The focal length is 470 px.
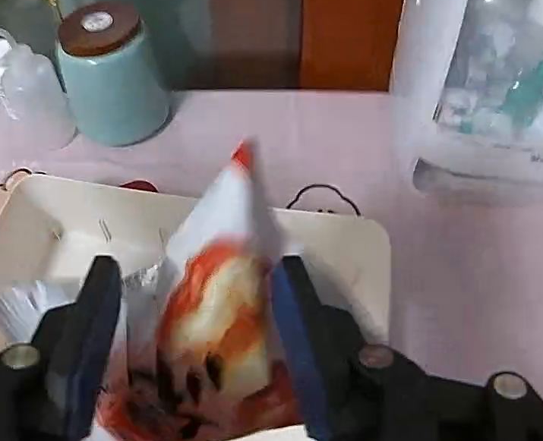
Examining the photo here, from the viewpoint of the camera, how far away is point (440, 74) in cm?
32.5

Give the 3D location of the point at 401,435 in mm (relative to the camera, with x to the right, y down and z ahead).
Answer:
(21, 34, 65)

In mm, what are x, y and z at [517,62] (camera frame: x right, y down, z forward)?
(211, -120, 333)

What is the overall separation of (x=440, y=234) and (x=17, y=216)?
398 millimetres

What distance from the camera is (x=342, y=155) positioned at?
0.495 metres

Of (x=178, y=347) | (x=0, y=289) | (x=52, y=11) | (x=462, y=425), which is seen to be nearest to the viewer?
(x=462, y=425)

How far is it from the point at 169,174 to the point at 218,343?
388mm

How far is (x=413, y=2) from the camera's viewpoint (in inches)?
14.41

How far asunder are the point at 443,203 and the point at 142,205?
11.80 inches

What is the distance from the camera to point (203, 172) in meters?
0.479

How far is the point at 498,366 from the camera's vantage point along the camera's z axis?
0.372 meters

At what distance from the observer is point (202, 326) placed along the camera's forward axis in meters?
0.112

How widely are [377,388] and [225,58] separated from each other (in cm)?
54.9

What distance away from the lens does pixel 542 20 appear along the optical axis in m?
0.305

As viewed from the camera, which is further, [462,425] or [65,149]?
[65,149]

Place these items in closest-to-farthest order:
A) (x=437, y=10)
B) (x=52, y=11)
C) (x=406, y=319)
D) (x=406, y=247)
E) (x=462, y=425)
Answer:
(x=462, y=425) < (x=437, y=10) < (x=406, y=319) < (x=406, y=247) < (x=52, y=11)

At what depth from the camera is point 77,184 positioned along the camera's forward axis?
0.361 m

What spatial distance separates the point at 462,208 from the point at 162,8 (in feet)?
1.341

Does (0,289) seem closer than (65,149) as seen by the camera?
Yes

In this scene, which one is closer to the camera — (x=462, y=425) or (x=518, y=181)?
(x=462, y=425)

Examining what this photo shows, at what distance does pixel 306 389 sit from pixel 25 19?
0.589 metres

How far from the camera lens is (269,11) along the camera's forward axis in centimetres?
50.2

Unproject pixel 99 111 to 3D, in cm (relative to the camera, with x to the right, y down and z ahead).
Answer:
(-18.0, -11.2, 45.2)
